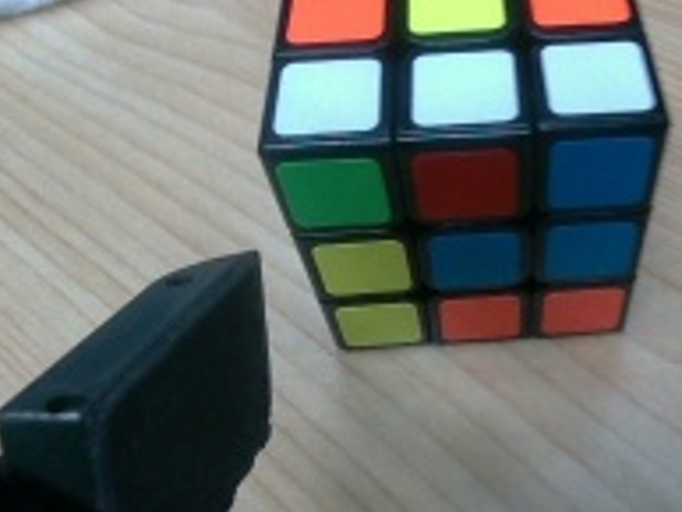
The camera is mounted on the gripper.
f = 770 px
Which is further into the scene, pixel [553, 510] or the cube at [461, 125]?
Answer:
Pixel [553, 510].
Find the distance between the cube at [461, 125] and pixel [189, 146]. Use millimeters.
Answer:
Approximately 101 millimeters.
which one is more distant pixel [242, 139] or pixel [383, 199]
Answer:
Pixel [242, 139].
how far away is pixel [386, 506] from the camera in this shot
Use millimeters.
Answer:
Approximately 130 millimeters.
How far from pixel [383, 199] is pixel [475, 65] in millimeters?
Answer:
Approximately 23 millimeters.
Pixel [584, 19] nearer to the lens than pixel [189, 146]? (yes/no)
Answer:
Yes.
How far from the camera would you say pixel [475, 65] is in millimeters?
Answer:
Approximately 106 millimeters.
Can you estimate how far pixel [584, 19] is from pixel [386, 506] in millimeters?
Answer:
Approximately 84 millimeters.
